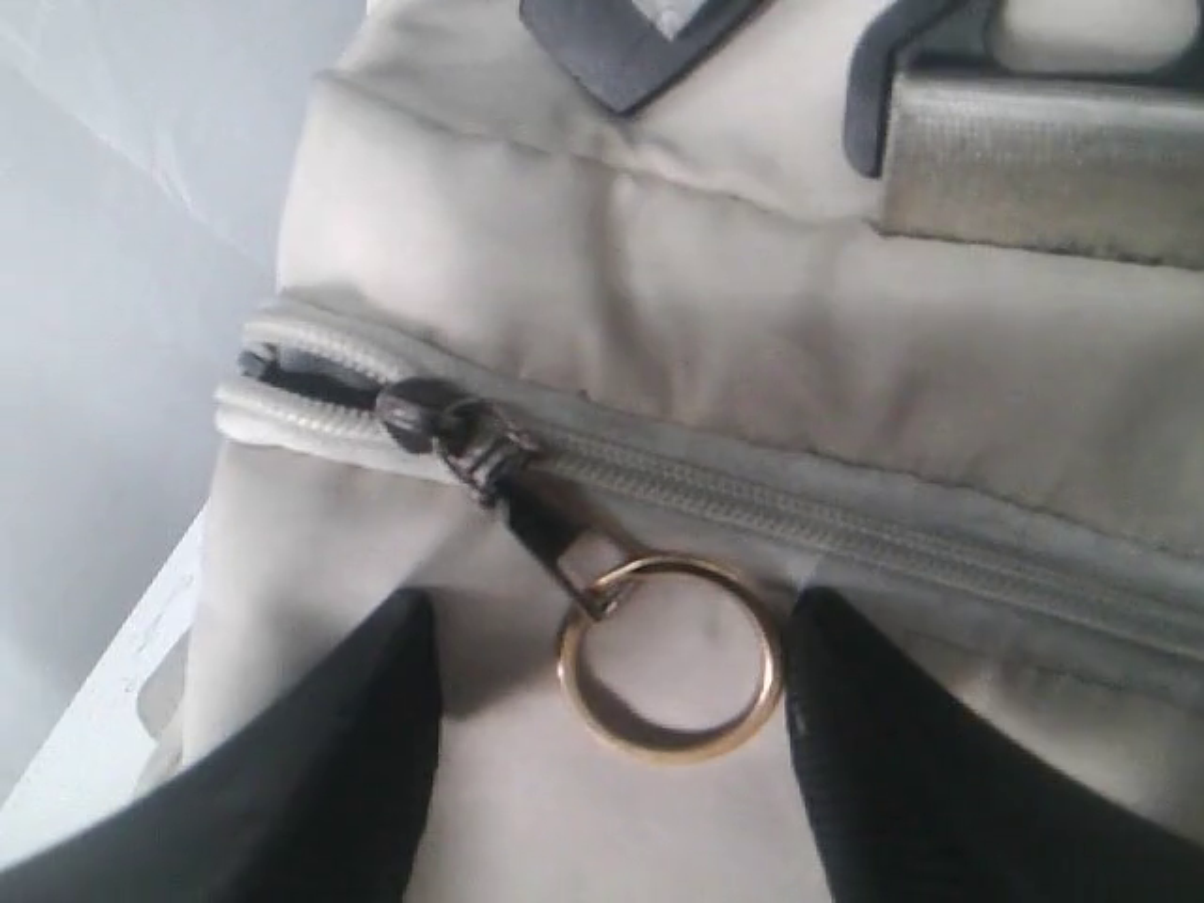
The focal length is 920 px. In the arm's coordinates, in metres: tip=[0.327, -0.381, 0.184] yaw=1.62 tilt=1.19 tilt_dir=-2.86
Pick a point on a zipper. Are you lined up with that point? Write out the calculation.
Zipper: at (362, 358)
Spot straight below the gripper: (612, 656)
Gap right in the image ≈ -0.014 m
Gap up in the image ≈ 0.027 m
Image right, in the arm's axes = (cos(yaw), sin(yaw)) = (cos(1.62), sin(1.62)) = (-0.049, 0.999)
Image up, in the arm's axes = (-sin(yaw), cos(yaw)) = (-0.999, -0.049)
Move = gap right · image right + gap up · image up = -0.014 · (-0.049, 0.999) + 0.027 · (-0.999, -0.049) = (-0.026, -0.015) m
Target = tip + move = (0.327, -0.381) + (-0.026, -0.015) = (0.301, -0.396) m
Length of the move = √((-0.026)² + (-0.015)²) = 0.030 m
Lined up (within 0.02 m)? 0.030 ≥ 0.02, so no
